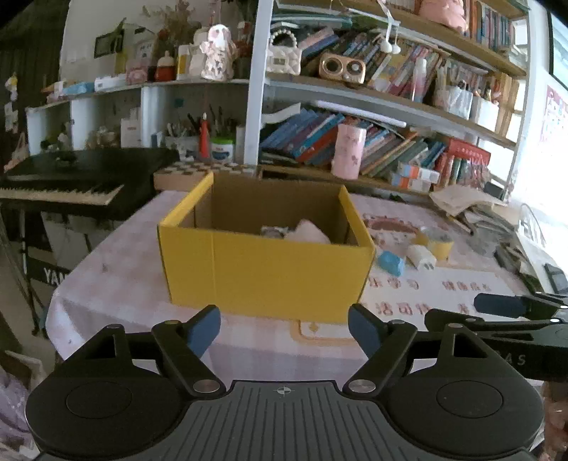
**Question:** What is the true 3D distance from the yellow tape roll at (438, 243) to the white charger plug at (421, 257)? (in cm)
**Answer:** roughly 7.6 centimeters

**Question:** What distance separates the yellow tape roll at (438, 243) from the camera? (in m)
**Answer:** Around 0.489 meters.

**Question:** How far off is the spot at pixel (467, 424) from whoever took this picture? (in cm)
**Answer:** Roughly 3.8 centimeters from the viewpoint.

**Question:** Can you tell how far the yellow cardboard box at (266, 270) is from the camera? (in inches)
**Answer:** Maybe 11.2 inches.

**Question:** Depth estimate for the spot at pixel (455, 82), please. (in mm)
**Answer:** 581 millimeters or so.

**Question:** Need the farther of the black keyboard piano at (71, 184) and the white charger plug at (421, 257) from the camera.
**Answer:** the black keyboard piano

